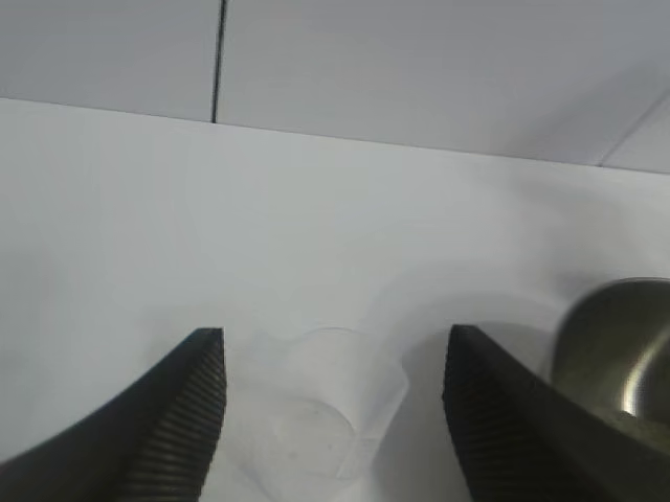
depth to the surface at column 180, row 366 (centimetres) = 10.0
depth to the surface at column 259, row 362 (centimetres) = 33.2
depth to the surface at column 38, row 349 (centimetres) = 31.3
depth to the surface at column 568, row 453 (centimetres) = 7.3
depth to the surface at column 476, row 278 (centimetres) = 41.5
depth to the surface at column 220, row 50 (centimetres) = 40.8
